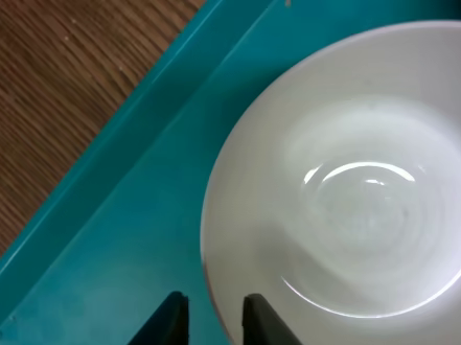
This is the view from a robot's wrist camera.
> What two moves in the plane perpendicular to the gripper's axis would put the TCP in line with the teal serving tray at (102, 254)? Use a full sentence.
Move the gripper 0.052 m to the left and 0.023 m down.
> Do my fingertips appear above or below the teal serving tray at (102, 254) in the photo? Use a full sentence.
In the photo, the fingertips are below the teal serving tray at (102, 254).
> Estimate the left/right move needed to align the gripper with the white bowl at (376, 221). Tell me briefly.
I'd say 0.062 m to the right.
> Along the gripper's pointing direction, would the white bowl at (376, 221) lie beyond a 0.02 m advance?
yes
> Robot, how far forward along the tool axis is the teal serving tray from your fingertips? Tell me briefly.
Approximately 0.059 m.
